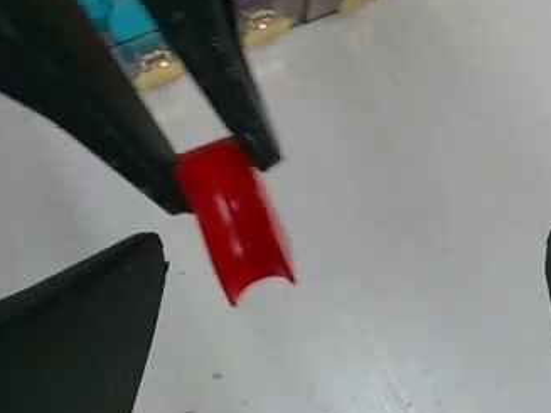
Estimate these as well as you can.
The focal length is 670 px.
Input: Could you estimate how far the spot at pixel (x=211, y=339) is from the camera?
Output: 45.1 centimeters
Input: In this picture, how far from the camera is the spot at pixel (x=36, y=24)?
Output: 11.5 centimeters
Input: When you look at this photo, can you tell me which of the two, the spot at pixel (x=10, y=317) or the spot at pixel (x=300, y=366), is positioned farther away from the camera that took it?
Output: the spot at pixel (x=300, y=366)
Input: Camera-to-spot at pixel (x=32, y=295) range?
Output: 11.3 centimeters
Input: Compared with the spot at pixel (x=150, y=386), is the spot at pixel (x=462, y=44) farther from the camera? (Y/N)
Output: Y
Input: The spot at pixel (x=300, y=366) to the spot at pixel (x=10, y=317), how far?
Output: 36.0 centimeters
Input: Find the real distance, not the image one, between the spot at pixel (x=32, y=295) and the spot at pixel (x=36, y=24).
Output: 4.4 centimeters
